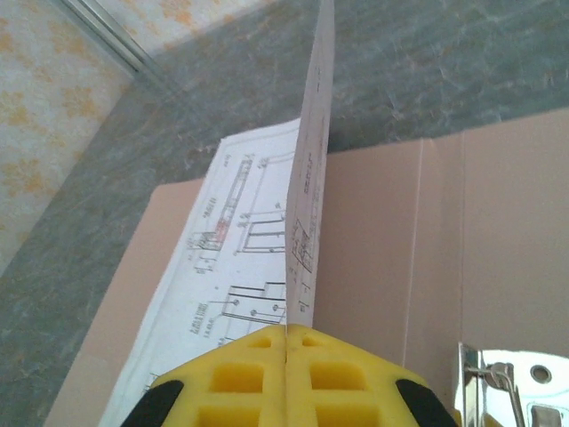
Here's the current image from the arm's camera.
**Question:** Range to the spot at 334,305? (in millimetres) Tell me briefly.
**Answer:** 165 mm.

**Question:** the depth at the spot at 76,341? (in millimetres) Tell me briefly.
**Answer:** I'd say 266 mm.

**Question:** Say the depth of the spot at 147,130. (in millimetres) Tell me briefly.
**Answer:** I'd say 409 mm.

**Question:** Tell me the distance from the viewpoint to the spot at 179,245. (in millimetres) Tell me briefly.
**Answer:** Around 253 mm.

**Question:** From the camera, how far is the spot at 92,195? (in millimetres) Tell me briefly.
**Answer:** Estimated at 397 mm.

**Question:** What's the distance from my viewpoint to the spot at 261,299? (in millimetres) Tell me briefly.
**Answer:** Looks like 187 mm.

